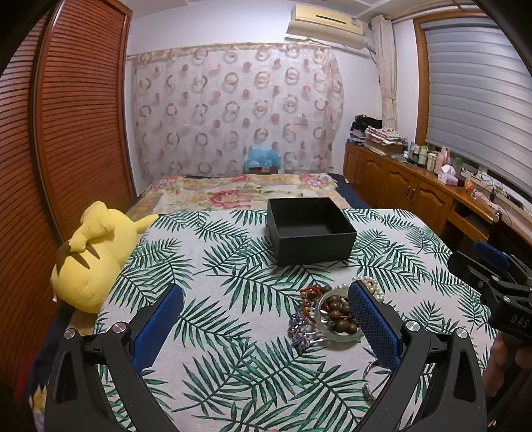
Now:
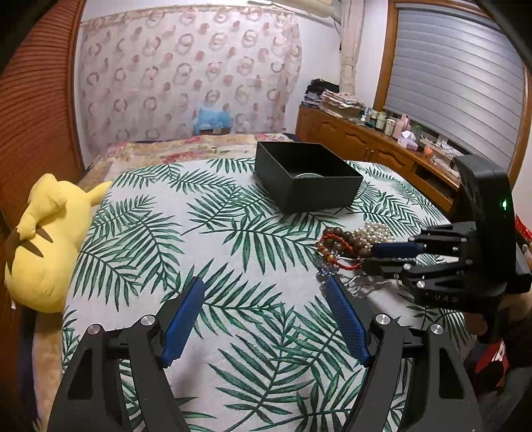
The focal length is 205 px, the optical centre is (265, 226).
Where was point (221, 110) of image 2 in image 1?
[270, 148]
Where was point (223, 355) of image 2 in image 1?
[194, 361]
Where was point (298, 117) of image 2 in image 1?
[345, 154]
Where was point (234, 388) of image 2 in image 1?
[193, 384]
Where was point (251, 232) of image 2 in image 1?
[245, 279]
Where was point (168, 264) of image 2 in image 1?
hidden
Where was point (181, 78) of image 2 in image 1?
[230, 116]
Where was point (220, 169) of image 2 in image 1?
[239, 220]
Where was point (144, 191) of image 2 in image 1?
[175, 234]
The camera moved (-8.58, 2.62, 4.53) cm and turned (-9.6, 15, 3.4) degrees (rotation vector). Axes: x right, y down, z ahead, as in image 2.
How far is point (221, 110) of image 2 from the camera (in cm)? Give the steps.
Match in image 1: (270, 148)
Lens distortion: too large to triangulate
Depth ≈ 182.2 cm
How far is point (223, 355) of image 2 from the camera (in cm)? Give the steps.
Match in image 1: (194, 361)
Lens distortion: too large to triangulate
Depth ≈ 13.3 cm
